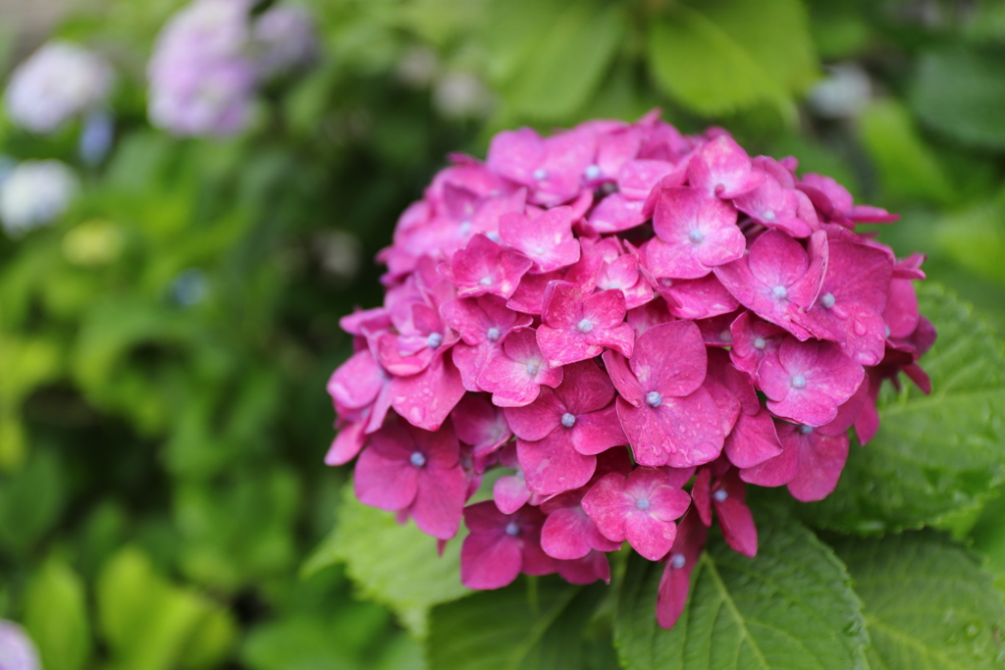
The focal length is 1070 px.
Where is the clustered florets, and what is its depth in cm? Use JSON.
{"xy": [618, 350], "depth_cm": 25.0}
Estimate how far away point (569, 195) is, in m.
0.295
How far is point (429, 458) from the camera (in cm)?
27.5
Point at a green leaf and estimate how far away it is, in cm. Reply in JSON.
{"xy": [392, 560], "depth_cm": 34.7}
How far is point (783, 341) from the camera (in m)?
0.258
